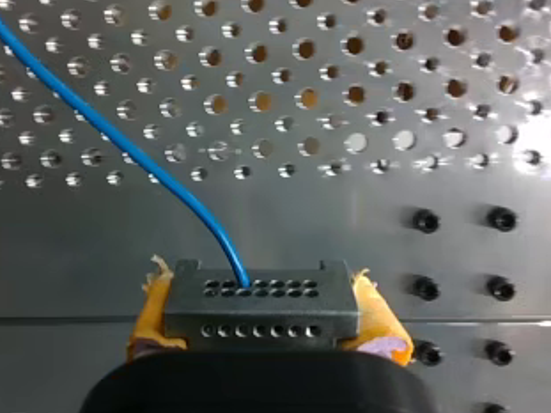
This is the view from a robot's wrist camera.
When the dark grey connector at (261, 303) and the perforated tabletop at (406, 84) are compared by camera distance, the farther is the perforated tabletop.
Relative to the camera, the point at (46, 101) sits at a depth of 24 cm.
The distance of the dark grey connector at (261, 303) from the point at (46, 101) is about 18 cm.
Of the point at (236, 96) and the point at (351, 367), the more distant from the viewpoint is the point at (236, 96).
